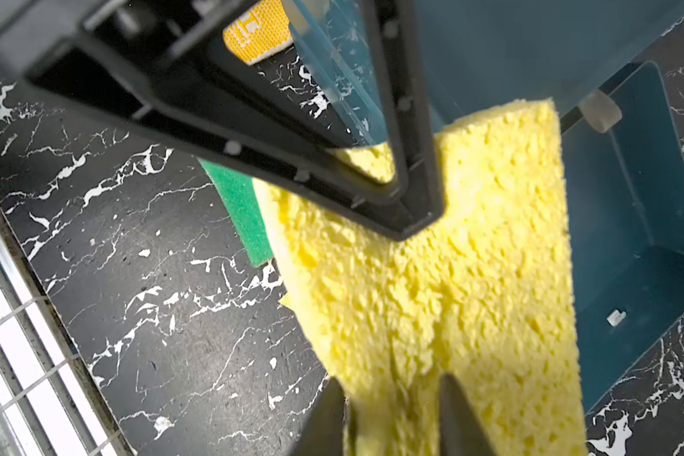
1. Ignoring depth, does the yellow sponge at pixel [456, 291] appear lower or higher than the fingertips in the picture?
higher
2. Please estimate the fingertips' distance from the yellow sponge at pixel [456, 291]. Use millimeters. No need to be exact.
28 millimeters
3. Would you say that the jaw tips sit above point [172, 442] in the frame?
yes
